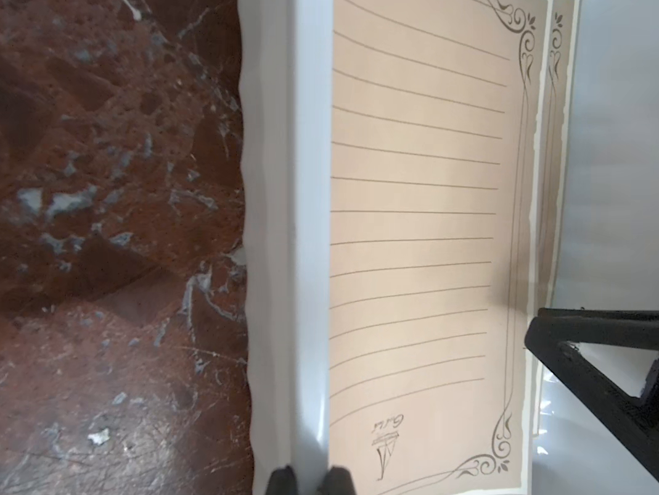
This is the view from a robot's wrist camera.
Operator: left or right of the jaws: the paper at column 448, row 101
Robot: right
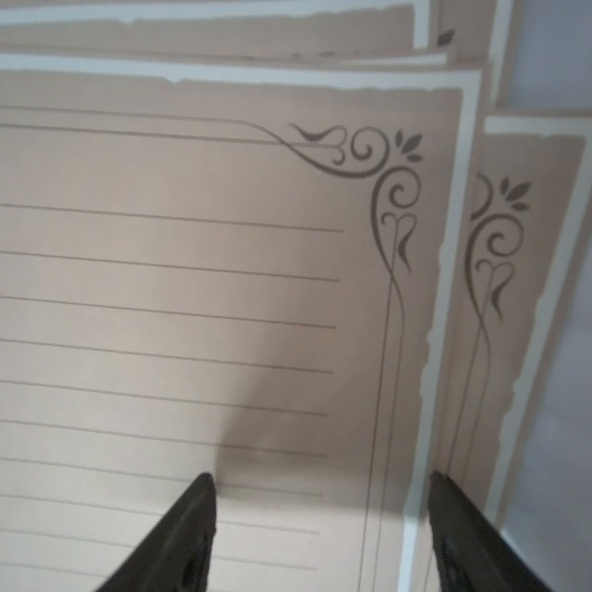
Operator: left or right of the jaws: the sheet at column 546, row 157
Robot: right
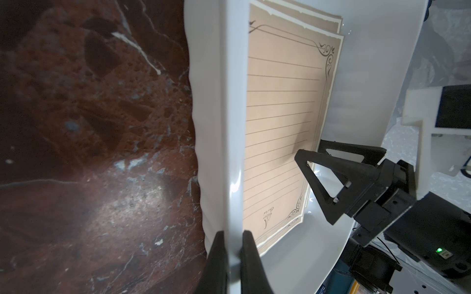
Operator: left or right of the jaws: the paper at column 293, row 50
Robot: right
